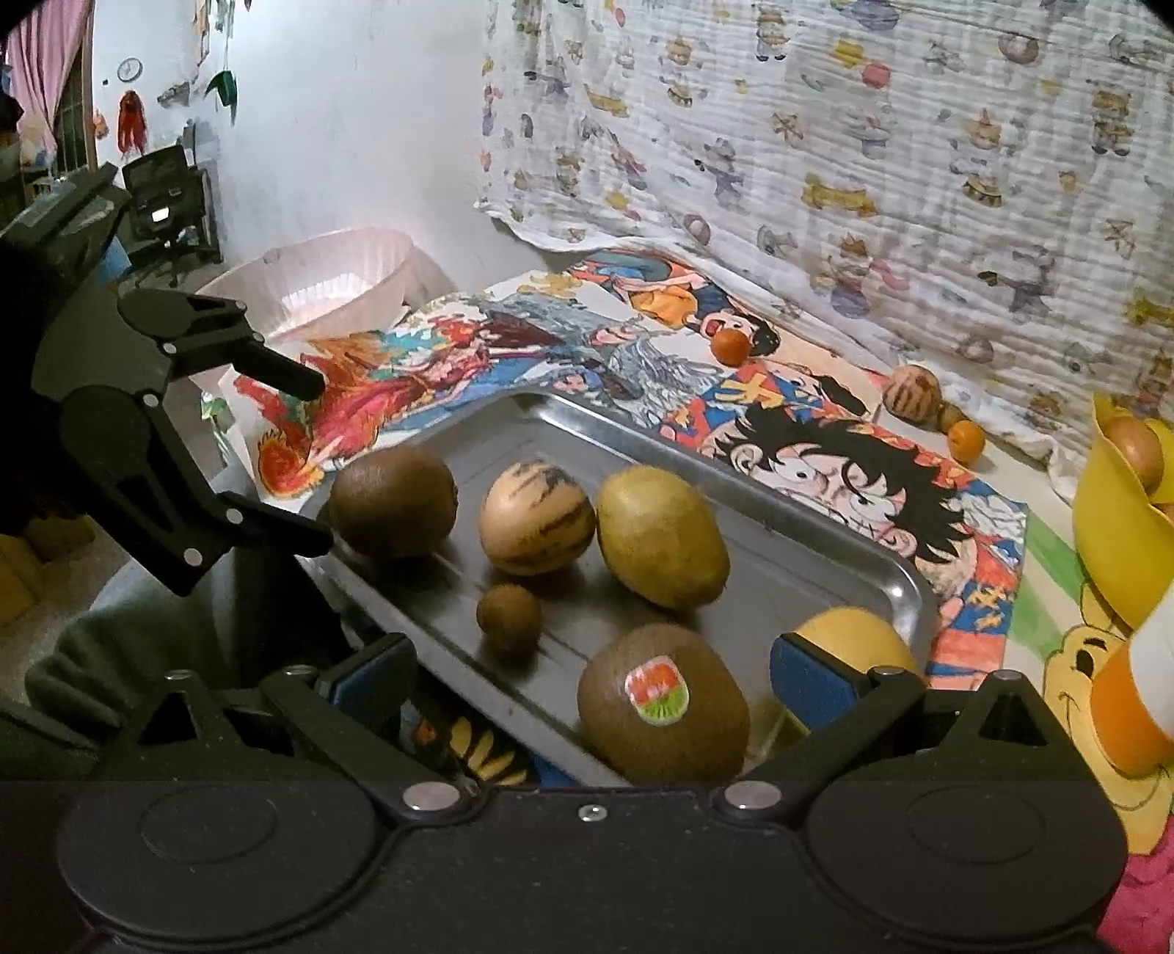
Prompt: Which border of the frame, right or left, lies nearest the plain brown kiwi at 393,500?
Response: Left

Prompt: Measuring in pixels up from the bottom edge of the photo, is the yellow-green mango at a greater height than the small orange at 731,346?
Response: No

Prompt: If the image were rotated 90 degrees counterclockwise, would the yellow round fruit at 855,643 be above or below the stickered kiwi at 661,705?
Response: Above

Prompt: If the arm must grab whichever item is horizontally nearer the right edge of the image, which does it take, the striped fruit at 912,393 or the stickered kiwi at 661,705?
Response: The striped fruit

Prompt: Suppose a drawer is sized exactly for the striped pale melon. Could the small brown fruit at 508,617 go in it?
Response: Yes

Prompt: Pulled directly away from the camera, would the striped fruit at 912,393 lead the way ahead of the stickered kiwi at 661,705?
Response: Yes

